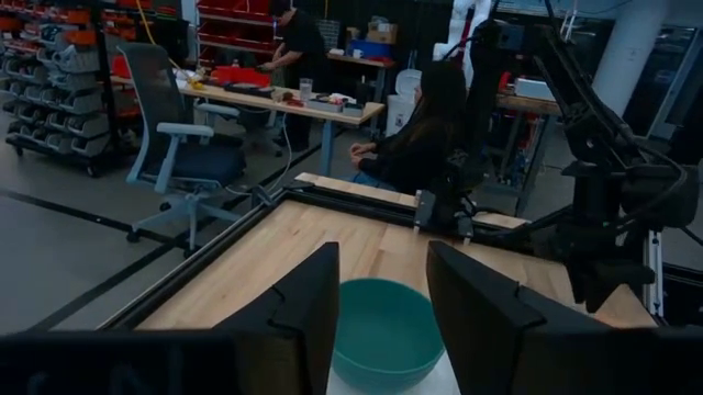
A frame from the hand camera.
Query: With 20in more along my pointing direction, would I still be short of the teal bowl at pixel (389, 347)? Yes or no?
Result: no
Query: In the image from the wrist camera, what shift lines the gripper up on the teal bowl, in inches?
Result: right 1.3 / down 10.7
